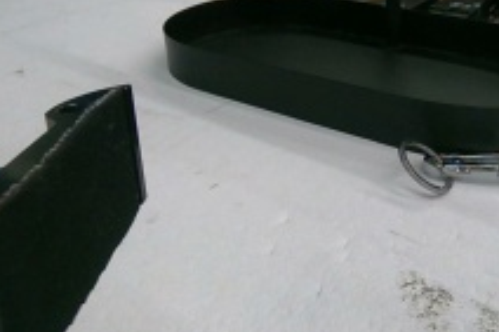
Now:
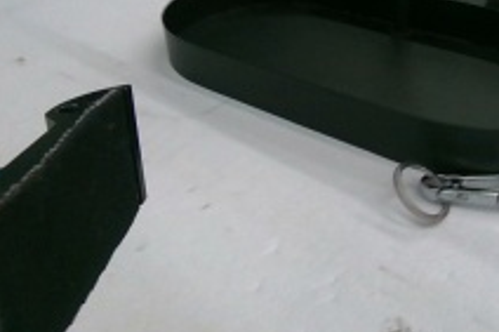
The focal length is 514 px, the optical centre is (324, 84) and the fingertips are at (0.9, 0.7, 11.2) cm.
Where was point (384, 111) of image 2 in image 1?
[386, 96]
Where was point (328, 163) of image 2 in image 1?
[332, 150]
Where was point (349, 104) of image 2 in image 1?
[351, 92]
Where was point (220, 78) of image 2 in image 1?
[221, 81]
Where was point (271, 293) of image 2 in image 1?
[285, 254]
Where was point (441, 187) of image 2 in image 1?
[444, 163]
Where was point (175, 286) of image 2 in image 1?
[188, 250]
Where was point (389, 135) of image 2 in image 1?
[390, 122]
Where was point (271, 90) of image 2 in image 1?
[274, 87]
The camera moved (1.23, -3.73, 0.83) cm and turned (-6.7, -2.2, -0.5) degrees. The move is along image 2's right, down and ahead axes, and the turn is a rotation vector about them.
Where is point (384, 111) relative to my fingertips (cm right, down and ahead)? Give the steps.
In image 1: (386, 96)
Lens distortion: small
With the camera's turn undone = (386, 96) rotated by (6.7, 2.2, 0.5) degrees = (407, 36)
Shift in y = 36 − 111 = -75 px
Pixels from centre = 36 − 84 = -48 px
Depth = (focal length × move down − pixels from centre × move ahead) / shift = (514 × (-3.73) − (-48) × 0.83) / (-75) = (-1917.22 − (-39.84)) / (-75) = -1877.38 / (-75) = 25.0 cm
Right of the camera = (x − centre x) × depth / focal length = (384 − 324) × 25.0 / 514 = 2.9 cm
Down from the camera = (y − centre y) × depth / focal length = (111 − 84) × 25.0 / 514 = 1.3 cm
Offset = (right, down, depth) − fingertips = (2.9, 1.3, 25.0) − (0.9, 0.7, 11.2) = (2.0, 0.6, 13.8) cm
Between the fingers? no
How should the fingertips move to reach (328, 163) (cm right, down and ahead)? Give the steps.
In image 1: (332, 150)
Lens distortion: small
With the camera's turn undone = (332, 150) rotated by (6.7, 2.2, 0.5) degrees = (351, 90)
Shift in y = 90 − 163 = -73 px
Pixels from centre = 90 − 84 = 6 px
Depth = (focal length × move down − pixels from centre × move ahead) / shift = (514 × (-3.73) − 6 × 0.83) / (-73) = (-1917.22 − 4.98) / (-73) = -1922.2 / (-73) = 26.3 cm
Right of the camera = (x − centre x) × depth / focal length = (328 − 324) × 26.3 / 514 = 0.2 cm
Down from the camera = (y − centre y) × depth / focal length = (163 − 84) × 26.3 / 514 = 4.0 cm
Offset = (right, down, depth) − fingertips = (0.2, 4.0, 26.3) − (0.9, 0.7, 11.2) = (-0.7, 3.3, 15.1) cm
Between the fingers? no
